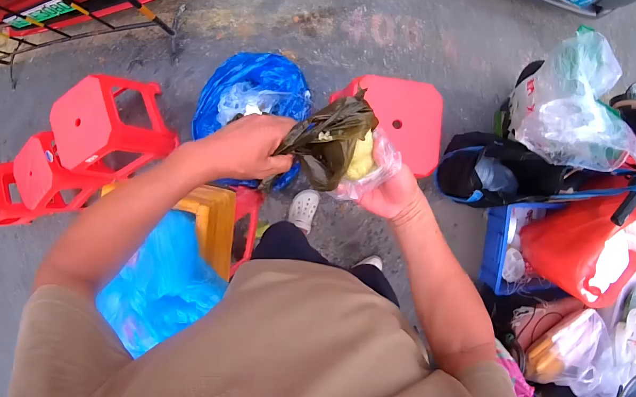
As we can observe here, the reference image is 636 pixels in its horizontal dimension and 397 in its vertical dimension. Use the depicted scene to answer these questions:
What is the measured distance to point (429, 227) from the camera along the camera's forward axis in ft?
1.54

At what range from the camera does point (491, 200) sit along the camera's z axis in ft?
3.08

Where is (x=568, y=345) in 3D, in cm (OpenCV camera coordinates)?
(81.2, 49.5, 76.2)

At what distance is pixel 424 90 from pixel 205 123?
88.3 cm

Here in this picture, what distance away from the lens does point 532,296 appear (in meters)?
0.92

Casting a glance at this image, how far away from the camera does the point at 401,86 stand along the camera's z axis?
3.144 ft

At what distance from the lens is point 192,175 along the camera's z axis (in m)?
0.37

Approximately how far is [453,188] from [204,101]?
1.03 m

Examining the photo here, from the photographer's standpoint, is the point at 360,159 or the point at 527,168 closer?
the point at 360,159

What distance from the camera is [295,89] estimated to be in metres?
1.30

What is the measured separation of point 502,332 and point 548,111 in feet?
2.38

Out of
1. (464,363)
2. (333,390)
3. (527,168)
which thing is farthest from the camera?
(527,168)

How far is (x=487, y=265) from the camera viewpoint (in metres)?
1.20

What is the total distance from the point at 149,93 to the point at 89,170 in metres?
0.45

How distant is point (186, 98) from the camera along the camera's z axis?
142.8 cm

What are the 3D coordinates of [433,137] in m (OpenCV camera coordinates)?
(0.365, -0.195, 0.986)

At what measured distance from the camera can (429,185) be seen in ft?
4.71

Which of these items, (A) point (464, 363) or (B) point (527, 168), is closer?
(A) point (464, 363)

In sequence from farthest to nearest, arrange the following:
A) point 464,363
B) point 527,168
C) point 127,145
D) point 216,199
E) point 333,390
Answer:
point 127,145
point 527,168
point 216,199
point 464,363
point 333,390

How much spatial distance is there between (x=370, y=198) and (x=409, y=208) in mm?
61

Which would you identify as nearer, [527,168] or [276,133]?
[276,133]

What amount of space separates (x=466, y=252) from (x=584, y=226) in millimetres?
786

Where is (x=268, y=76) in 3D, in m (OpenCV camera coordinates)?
(-0.209, -0.510, 1.295)
